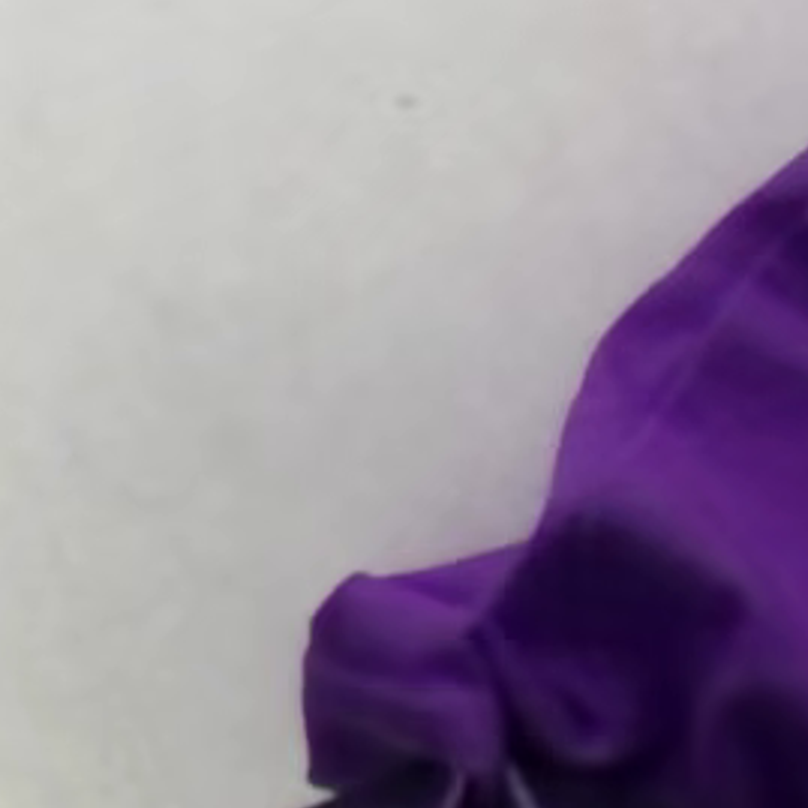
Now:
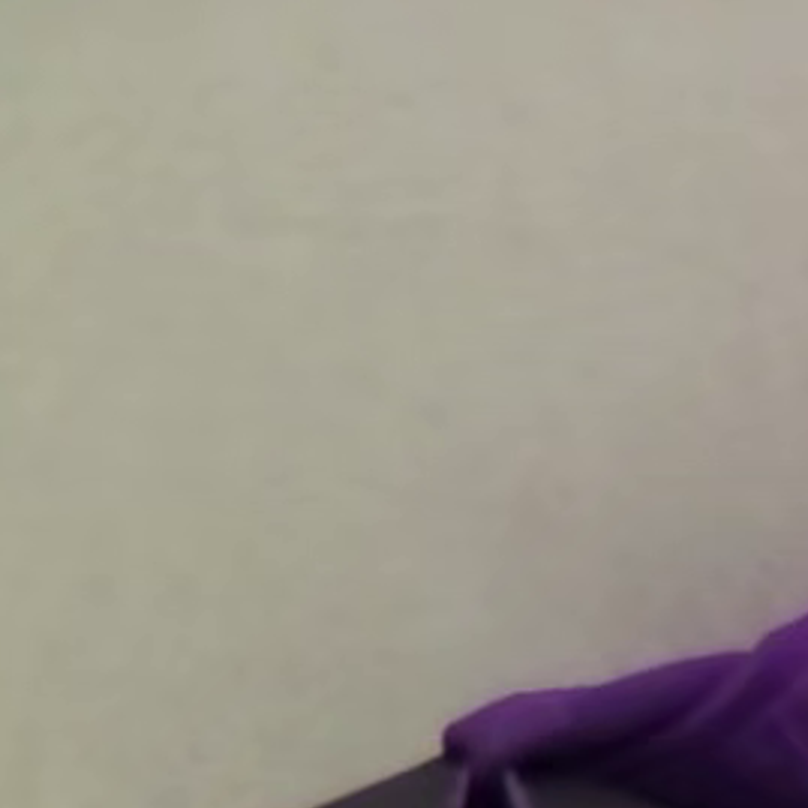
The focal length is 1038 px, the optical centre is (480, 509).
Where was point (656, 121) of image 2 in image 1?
out of view
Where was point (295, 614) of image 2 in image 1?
out of view
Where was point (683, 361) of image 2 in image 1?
out of view
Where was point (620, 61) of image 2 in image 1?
out of view
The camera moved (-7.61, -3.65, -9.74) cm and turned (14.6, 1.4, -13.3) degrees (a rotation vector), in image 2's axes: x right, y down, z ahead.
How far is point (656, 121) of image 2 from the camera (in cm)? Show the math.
In image 1: out of view, so can't triangulate
Depth by eye ~ 30.3 cm
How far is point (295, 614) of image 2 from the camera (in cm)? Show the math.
In image 1: out of view, so can't triangulate
Depth by eye ~ 24.2 cm
